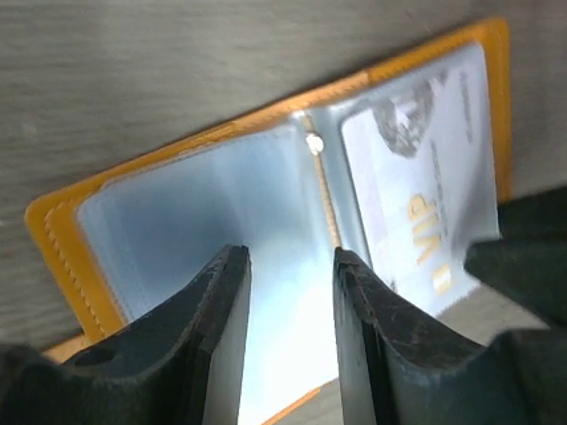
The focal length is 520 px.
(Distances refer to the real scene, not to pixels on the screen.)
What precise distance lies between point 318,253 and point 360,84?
0.05 metres

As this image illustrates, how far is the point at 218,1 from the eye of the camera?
0.13m

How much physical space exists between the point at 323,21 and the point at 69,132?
75mm

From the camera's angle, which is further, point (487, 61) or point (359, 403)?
point (487, 61)

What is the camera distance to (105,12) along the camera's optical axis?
0.12 m

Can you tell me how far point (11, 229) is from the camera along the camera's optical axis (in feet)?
0.42

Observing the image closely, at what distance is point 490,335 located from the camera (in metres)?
0.23

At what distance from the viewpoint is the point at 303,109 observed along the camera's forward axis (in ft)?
0.49

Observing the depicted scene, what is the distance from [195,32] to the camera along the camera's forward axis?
133mm

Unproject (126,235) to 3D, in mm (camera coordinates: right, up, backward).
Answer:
(-41, -6, -138)

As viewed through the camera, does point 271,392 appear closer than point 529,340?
No

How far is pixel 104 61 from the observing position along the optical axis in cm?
12.5

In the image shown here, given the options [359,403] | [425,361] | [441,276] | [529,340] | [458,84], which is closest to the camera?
[529,340]

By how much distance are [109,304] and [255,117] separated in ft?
0.21

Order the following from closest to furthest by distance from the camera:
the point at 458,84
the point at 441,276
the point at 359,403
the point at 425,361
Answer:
the point at 425,361
the point at 359,403
the point at 458,84
the point at 441,276

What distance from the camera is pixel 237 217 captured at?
0.495 ft

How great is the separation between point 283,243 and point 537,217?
0.09 meters

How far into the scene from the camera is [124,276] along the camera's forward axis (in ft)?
0.46

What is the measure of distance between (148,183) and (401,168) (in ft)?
0.26

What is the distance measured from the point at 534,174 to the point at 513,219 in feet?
0.11

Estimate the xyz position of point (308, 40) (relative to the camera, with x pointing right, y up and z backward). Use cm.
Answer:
(0.7, 4.9, -14.7)

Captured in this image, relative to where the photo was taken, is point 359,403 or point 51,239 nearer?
point 359,403

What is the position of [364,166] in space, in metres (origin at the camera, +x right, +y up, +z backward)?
(0.025, 0.014, -0.158)
